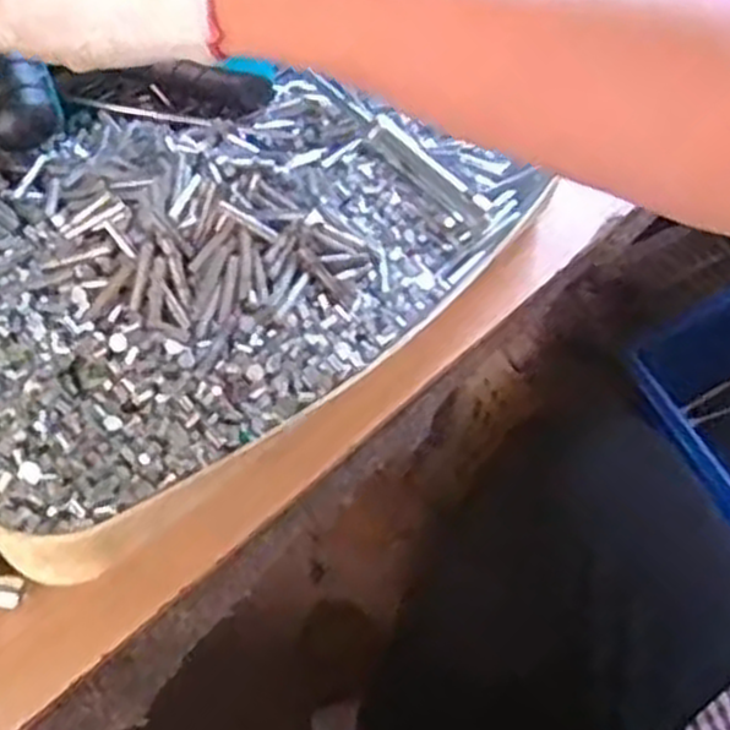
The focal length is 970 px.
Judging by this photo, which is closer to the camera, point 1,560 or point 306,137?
point 1,560

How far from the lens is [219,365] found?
1.257 ft

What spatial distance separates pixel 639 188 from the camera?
0.33 meters

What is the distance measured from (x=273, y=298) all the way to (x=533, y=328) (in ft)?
1.62

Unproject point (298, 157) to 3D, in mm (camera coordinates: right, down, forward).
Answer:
(-32, -100, 456)

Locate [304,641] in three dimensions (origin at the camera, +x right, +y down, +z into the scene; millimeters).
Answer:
(-57, 254, 978)

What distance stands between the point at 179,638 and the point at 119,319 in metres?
0.12

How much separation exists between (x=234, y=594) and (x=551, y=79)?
0.24 metres

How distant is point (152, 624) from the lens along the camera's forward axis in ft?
1.27

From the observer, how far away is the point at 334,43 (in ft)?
1.03

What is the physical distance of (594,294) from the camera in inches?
36.18

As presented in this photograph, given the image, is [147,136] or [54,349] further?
[147,136]

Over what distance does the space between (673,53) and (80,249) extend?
24.5 cm

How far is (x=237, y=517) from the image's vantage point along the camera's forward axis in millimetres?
401

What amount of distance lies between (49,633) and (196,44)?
22.1 cm

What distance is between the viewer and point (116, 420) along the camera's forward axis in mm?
369

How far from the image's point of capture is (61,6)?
0.30 meters

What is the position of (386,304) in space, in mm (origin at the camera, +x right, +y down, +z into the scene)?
(9, -27, 416)

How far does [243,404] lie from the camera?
1.246ft

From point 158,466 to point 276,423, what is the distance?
0.153 ft
